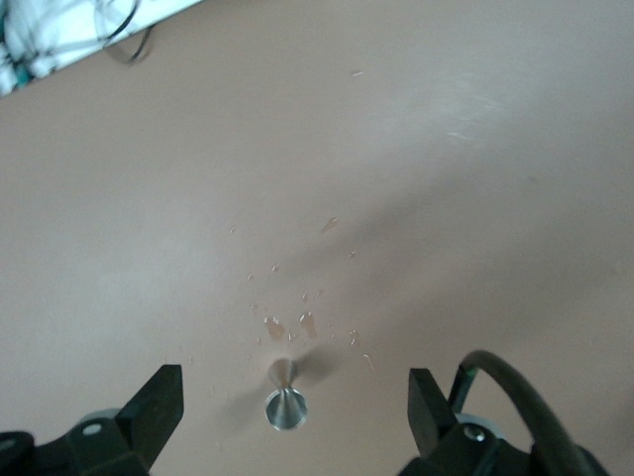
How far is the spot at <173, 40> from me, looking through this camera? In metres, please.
0.517 m
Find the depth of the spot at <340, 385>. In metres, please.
0.563 m
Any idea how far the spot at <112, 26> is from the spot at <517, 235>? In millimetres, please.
649 mm
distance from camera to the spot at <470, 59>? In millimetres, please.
575 mm
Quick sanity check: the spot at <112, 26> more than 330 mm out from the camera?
Yep
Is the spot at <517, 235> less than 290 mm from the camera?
Nope
